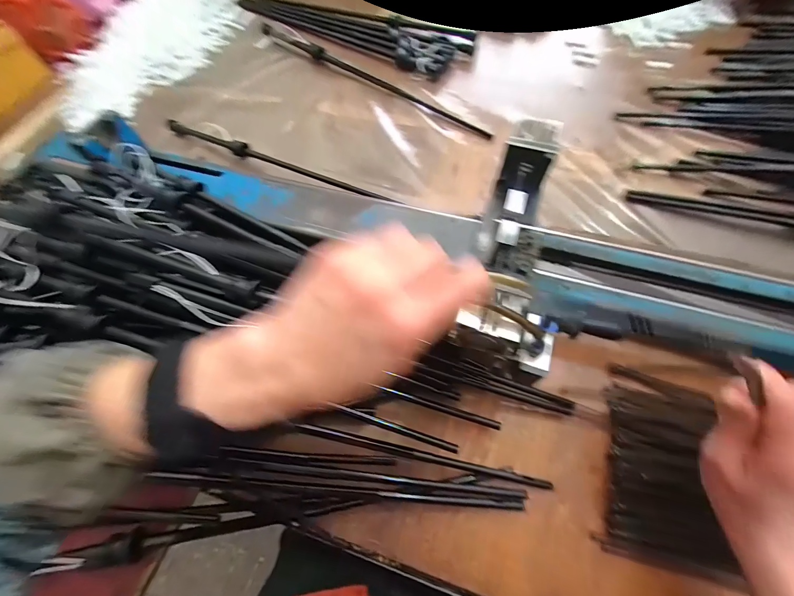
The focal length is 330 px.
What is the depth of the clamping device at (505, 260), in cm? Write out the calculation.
Edges: (531, 118), (523, 371)
Real size ≈ 25.7 cm
Size in the image = √((531 - 523)² + (371 - 118)²) = 253 px
Distance = focal length · real size / size in the image = 330 · 25.7 / 253 = 33.5 cm
